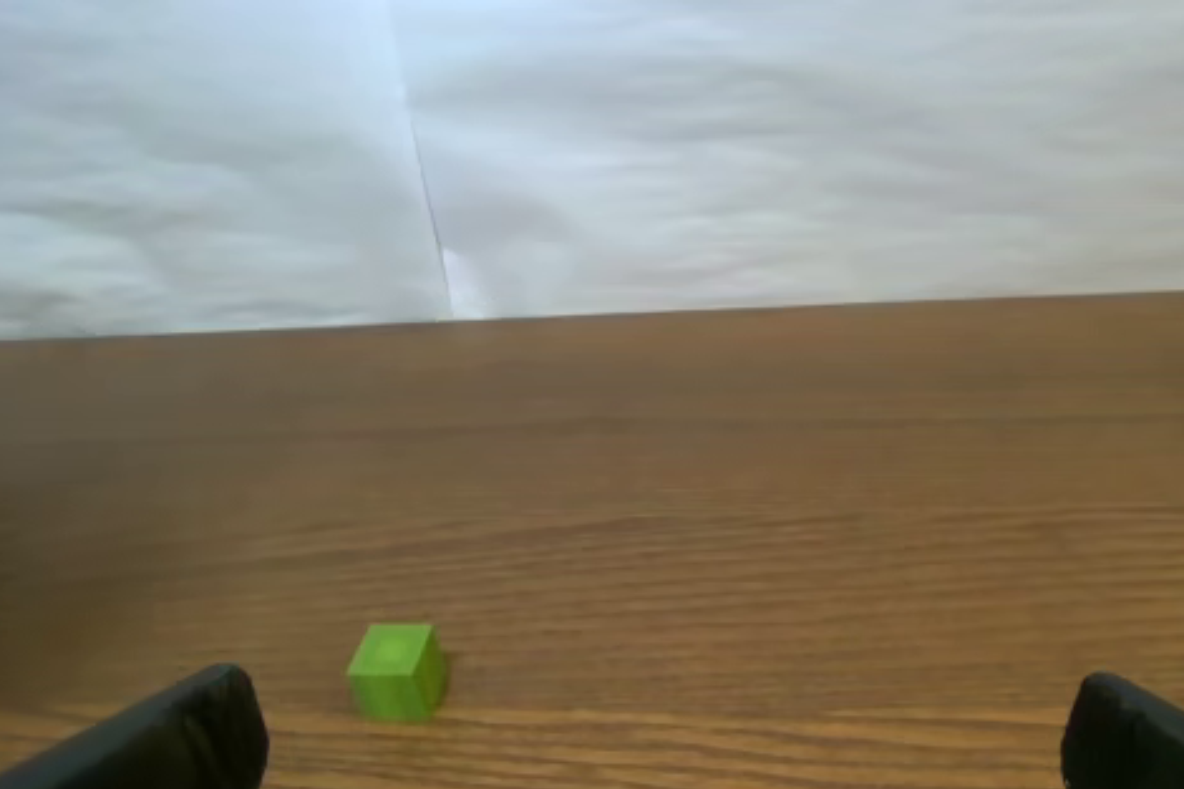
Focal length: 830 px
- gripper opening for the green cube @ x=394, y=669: 37 millimeters
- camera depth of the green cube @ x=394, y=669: 308 millimeters
